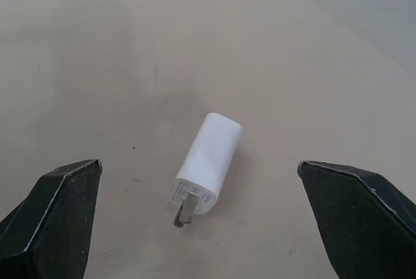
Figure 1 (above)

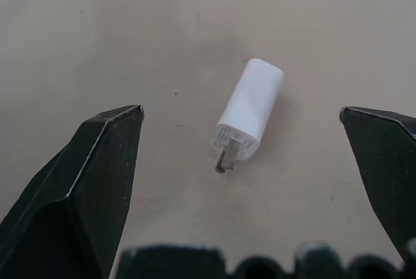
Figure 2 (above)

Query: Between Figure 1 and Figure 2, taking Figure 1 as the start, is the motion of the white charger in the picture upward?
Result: yes
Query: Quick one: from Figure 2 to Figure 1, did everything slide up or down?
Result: down
